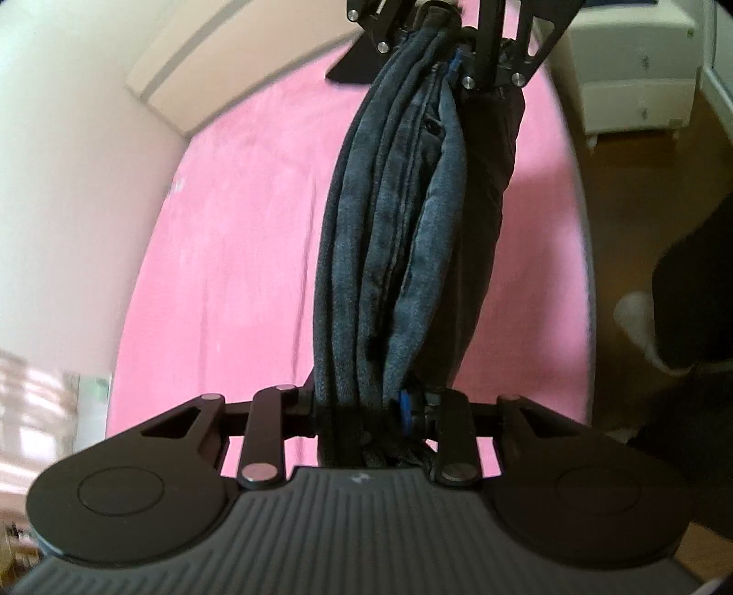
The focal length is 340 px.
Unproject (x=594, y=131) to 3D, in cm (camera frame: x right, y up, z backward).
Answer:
(68.0, 48.6, -78.5)

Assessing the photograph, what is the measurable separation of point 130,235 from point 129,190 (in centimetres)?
19.9

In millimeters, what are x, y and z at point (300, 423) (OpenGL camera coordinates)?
(-21, -41, -105)

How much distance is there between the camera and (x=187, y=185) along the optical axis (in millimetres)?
1218

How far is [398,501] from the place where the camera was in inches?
2.18

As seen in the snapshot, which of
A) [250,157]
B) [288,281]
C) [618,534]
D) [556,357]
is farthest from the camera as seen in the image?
[250,157]

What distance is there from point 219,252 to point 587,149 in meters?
1.172

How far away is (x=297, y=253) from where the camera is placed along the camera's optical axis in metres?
0.703

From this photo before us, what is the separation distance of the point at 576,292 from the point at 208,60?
4.530 feet

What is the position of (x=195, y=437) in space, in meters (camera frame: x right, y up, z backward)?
(-0.041, -0.034, -0.073)

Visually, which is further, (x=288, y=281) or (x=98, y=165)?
(x=98, y=165)

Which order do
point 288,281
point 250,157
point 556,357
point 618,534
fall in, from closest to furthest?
point 618,534 → point 556,357 → point 288,281 → point 250,157

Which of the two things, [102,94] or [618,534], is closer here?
[618,534]

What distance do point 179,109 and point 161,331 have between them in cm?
102.9

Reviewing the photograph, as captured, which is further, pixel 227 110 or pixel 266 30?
pixel 227 110

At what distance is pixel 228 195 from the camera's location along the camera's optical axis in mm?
969

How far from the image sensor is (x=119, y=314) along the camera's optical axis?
1.213 metres

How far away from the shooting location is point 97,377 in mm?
1103

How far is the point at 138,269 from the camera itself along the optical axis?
1287mm

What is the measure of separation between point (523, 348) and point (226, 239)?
784 mm

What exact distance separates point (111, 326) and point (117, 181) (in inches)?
24.40

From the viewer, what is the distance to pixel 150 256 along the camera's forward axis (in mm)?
1231

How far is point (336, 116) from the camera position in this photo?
783mm
